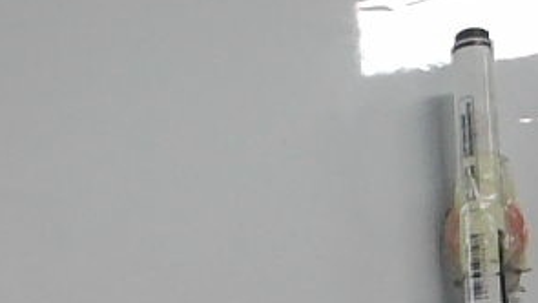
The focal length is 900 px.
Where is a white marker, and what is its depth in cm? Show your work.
Position in the image: (486, 227)
Endpoints: (452, 215), (521, 212)
Apparent span = sqrt((521 - 452)^2 + (215 - 212)^2) = 69 px
Actual span ≈ 2.6 cm
Distance = focal length * actual span / apparent span = 900 * 2.6 / 69 = 33.9 cm
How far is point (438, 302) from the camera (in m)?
0.336
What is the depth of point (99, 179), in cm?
35.8
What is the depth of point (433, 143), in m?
0.355
